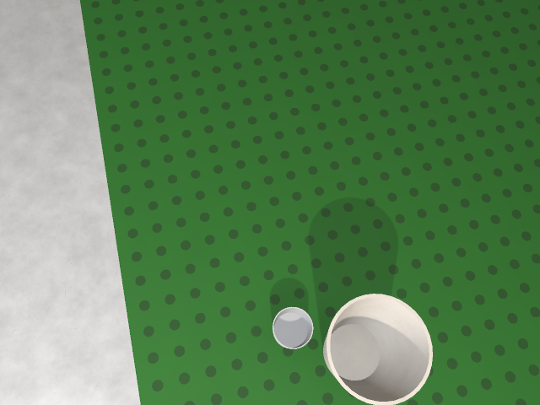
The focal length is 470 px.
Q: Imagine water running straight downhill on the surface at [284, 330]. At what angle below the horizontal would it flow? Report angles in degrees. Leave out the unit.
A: 0
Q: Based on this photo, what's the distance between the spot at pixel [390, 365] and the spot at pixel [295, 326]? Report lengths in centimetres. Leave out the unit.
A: 10.4
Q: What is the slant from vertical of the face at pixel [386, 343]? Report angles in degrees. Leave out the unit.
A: 7
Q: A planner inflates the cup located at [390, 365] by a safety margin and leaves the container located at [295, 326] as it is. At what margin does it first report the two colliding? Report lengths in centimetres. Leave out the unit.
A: 1.4
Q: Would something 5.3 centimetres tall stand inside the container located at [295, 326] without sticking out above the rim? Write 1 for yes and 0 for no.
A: 0
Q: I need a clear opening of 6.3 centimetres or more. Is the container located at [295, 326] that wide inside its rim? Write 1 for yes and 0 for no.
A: 0
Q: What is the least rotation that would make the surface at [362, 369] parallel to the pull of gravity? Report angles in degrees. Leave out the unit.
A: 90
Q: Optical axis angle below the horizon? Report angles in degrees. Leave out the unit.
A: 70
